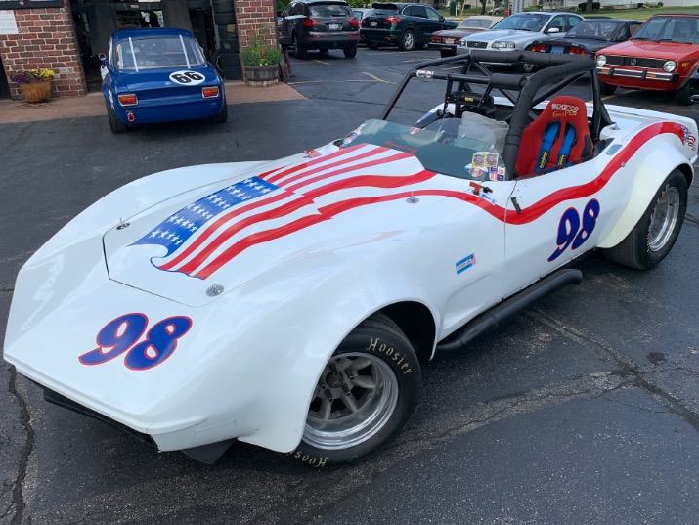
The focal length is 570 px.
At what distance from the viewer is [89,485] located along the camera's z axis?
2.44 meters

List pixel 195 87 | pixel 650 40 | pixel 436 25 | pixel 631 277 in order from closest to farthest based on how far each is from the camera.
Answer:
pixel 631 277 < pixel 195 87 < pixel 650 40 < pixel 436 25

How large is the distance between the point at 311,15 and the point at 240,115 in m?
9.10

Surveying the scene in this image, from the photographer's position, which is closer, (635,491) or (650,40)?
(635,491)

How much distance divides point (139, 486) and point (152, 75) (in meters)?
7.25

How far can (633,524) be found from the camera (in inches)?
87.0

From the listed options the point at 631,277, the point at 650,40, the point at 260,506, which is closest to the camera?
the point at 260,506

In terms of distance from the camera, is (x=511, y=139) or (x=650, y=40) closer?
(x=511, y=139)

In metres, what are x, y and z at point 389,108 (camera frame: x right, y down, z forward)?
(0.29, -1.11, 4.10)

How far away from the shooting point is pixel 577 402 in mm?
2921

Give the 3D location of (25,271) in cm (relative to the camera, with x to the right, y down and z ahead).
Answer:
(-159, 4, 282)

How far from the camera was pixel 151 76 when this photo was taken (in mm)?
8329

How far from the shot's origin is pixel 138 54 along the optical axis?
895 cm

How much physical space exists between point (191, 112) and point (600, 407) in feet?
24.2

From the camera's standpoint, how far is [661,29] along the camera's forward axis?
10788mm

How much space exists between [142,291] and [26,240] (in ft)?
10.9

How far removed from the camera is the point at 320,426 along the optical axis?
2.46 meters

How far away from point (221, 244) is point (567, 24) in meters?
15.9

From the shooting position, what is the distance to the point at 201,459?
2.13 meters

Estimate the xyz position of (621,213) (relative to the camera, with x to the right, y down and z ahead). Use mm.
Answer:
(1828, -329, 3796)

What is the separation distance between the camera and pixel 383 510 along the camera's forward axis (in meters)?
2.31

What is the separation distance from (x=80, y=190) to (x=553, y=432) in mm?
5719

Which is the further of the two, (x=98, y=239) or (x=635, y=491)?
(x=98, y=239)
